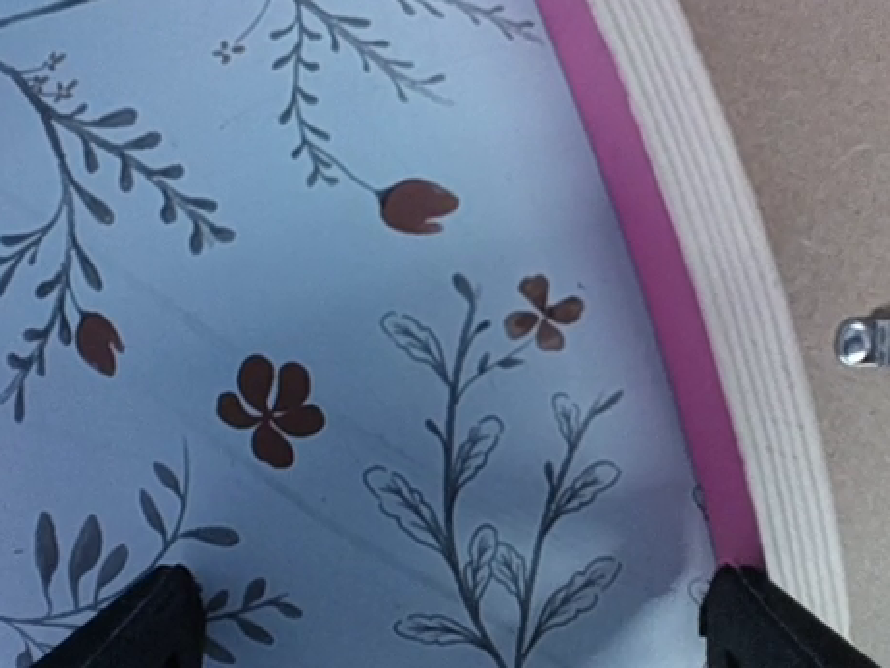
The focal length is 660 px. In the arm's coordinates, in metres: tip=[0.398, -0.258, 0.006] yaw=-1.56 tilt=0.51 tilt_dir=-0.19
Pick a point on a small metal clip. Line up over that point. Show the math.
Small metal clip: pixel (867, 342)
Spot straight below the gripper: (449, 593)
Error right in the picture ≈ 0.073 m
Error up in the picture ≈ 0.040 m
Picture right, in the arm's axes = (cos(yaw), sin(yaw)) = (cos(-1.56), sin(-1.56)) = (0.011, -1.000)
Picture up, in the arm's axes = (-sin(yaw), cos(yaw)) = (1.000, 0.011)
Move = error right × picture right + error up × picture up = 0.073 × (0.011, -1.000) + 0.040 × (1.000, 0.011) = (0.041, -0.073) m
New position = tip + move = (0.398, -0.258) + (0.041, -0.073) = (0.439, -0.331) m
Length of the move = √(0.041² + (-0.073)²) = 0.084 m
Lined up before moving (within 0.02 m)? 0.084 ≥ 0.02, so no
